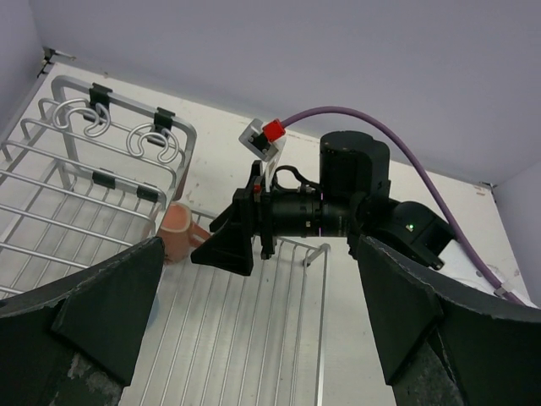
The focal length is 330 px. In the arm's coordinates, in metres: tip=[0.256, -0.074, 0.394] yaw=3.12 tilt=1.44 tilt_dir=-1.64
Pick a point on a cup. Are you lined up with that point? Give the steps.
Cup: pixel (181, 234)
Where the gripper would land if it went straight down: (174, 370)
Gap right in the image ≈ -0.026 m (as if seen from straight overhead; perspective puts the point's pixel right of the landing spot)
Gap up in the image ≈ 0.139 m
Image right, in the arm's axes = (cos(yaw), sin(yaw)) = (cos(3.12), sin(3.12)) = (-1.000, 0.022)
Image up, in the arm's axes = (-sin(yaw), cos(yaw)) = (-0.022, -1.000)
Move = gap right × image right + gap up × image up = -0.026 × (-1.000, 0.022) + 0.139 × (-0.022, -1.000) = (0.023, -0.140) m
Target = tip + move = (0.256, -0.074) + (0.023, -0.140) = (0.279, -0.214) m
Distance to move = √(0.023² + (-0.140)²) = 0.142 m
Lined up (within 0.02 m)? 0.142 ≥ 0.02, so no
